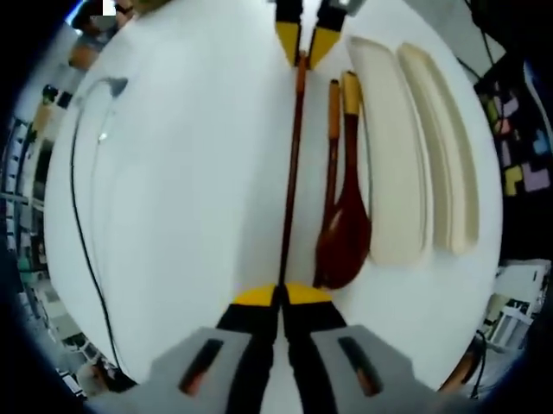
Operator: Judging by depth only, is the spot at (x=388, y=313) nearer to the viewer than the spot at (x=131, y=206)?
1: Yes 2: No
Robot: 1
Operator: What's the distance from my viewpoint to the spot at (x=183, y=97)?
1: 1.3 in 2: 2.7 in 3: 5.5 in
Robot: 3
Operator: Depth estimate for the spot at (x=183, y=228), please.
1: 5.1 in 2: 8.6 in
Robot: 1
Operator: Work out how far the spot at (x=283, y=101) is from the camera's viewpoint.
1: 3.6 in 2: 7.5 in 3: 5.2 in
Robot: 3
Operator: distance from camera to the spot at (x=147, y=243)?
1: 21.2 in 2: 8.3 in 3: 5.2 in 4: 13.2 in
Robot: 3
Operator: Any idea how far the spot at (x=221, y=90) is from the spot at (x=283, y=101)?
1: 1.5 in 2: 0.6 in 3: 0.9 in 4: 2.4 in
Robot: 4
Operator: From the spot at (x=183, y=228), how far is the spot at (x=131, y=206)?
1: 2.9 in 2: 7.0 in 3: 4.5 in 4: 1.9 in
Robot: 1
